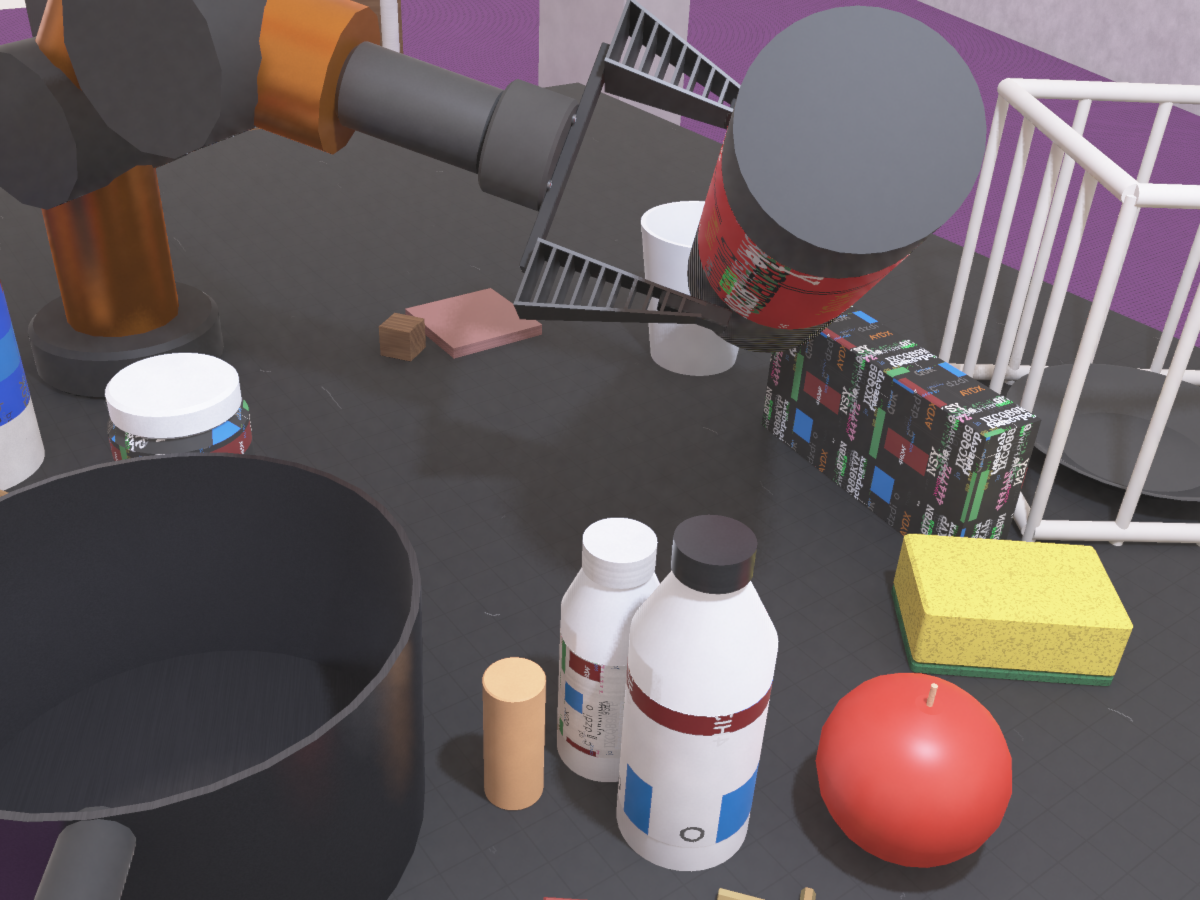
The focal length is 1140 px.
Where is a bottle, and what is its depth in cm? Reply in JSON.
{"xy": [601, 643], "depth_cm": 46.0}
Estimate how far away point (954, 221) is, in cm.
283.8
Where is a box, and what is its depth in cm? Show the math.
Position in the image: (901, 429)
Edge pixels: (857, 499), (940, 359)
Apparent size = √((940 - 857)² + (499 - 359)²) = 163 px
True size ≈ 9.8 cm
Distance from the camera = focal length × true size / apparent size = 1140 × 9.8 / 163 = 68.5 cm
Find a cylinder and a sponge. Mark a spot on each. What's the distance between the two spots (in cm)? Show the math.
Cylinder: pixel (513, 732), depth ≈ 46.2 cm
Sponge: pixel (1008, 610), depth ≈ 55.1 cm
Gap in the image plane ≈ 23.5 cm
Depth gap = 55.1 - 46.2 = 8.9 cm
Distance = √(gap in the image plane² + depth gap²) = √(23.5² + 8.9²) = 25.1 cm
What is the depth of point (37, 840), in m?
0.339
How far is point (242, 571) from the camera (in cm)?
53.3
